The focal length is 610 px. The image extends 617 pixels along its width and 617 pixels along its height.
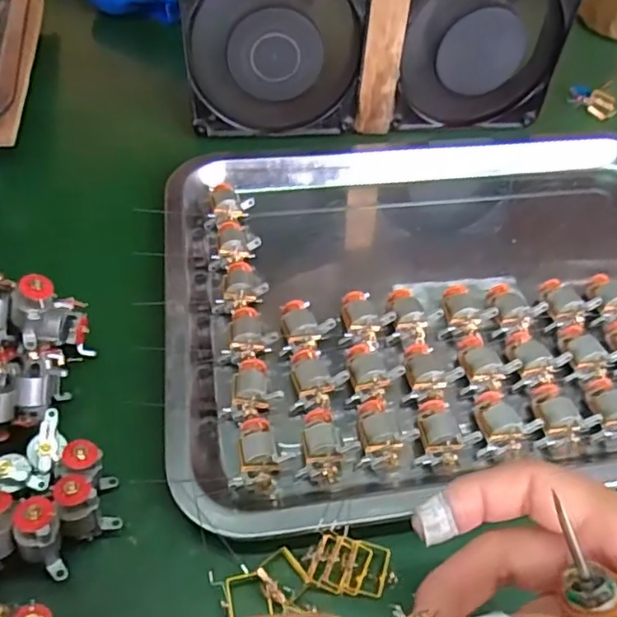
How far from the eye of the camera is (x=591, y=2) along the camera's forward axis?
58.7 cm

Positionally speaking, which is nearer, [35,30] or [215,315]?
[215,315]

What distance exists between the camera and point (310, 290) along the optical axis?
25.92 inches

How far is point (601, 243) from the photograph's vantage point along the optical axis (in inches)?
18.04

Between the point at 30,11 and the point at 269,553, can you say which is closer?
the point at 269,553

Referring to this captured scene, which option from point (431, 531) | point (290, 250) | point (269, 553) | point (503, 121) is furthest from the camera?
point (290, 250)

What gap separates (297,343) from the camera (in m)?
0.326

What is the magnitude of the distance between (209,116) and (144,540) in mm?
294

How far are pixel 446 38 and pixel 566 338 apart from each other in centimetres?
23.2

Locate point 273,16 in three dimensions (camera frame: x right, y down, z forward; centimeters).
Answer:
(-2.3, -18.9, 39.9)

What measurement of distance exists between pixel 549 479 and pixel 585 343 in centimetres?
16.4

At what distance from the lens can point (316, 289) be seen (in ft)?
2.160

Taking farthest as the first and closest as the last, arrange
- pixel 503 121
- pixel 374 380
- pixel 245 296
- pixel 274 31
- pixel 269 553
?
pixel 503 121 → pixel 274 31 → pixel 245 296 → pixel 374 380 → pixel 269 553

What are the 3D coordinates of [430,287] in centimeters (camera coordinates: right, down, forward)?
(7.4, -1.3, 37.1)

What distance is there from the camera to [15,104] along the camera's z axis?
0.421 m

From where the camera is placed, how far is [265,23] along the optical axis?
40.0 cm

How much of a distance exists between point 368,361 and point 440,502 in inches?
4.87

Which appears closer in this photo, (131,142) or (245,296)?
(245,296)

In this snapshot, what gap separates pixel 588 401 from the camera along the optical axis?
315 mm

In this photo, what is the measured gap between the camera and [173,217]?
14.75 inches

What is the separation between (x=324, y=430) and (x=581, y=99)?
1.255 feet

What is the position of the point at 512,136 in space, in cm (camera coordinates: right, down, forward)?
(16.4, -13.8, 49.0)

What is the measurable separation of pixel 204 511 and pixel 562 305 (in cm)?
22.4
